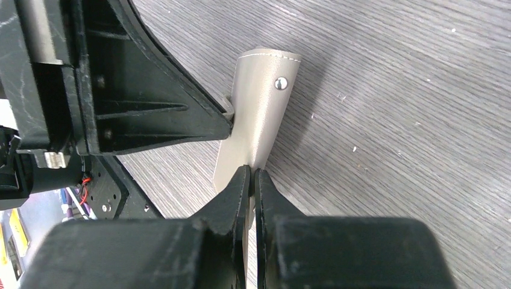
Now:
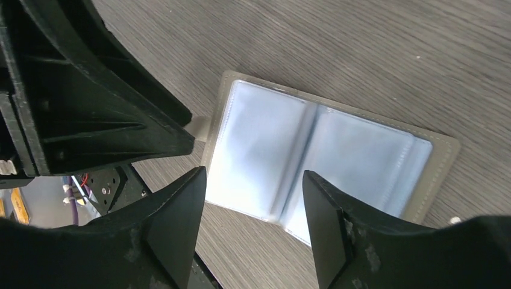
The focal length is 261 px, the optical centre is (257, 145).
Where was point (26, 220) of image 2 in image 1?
[25, 245]
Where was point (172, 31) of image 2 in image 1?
[172, 32]
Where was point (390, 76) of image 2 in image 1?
[421, 56]
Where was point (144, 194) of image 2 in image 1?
[147, 209]
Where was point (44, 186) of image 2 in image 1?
[42, 207]
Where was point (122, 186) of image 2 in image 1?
[124, 202]
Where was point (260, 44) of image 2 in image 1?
[268, 36]
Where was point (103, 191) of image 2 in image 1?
[104, 209]
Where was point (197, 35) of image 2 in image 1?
[198, 33]
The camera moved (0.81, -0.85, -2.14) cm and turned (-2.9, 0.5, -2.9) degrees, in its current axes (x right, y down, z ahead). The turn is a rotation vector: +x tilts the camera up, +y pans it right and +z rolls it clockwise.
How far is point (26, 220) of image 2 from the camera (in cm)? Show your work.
In image 1: (25, 245)
Lens distortion: small
Corrected for the turn = (25, 245) rotated by (2.9, -0.5, 2.9) degrees = (20, 219)
Shift in x = 20 - 26 = -6 px, too small to triangulate
Estimated depth ≈ 53.0 cm
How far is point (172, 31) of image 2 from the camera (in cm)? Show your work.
In image 1: (172, 32)
Lens distortion: small
Corrected for the turn = (172, 32) rotated by (2.9, -0.5, 2.9) degrees = (174, 11)
Shift in y = 11 - 31 = -20 px
Pixels from centre = 11 - 145 = -134 px
Depth = (focal length * move down - pixels from centre * move ahead) / shift = (261 * (-0.85) - (-134) * (-2.14)) / (-20) = (-221.85 - 286.76) / (-20) = -508.61 / (-20) = 25.4 cm
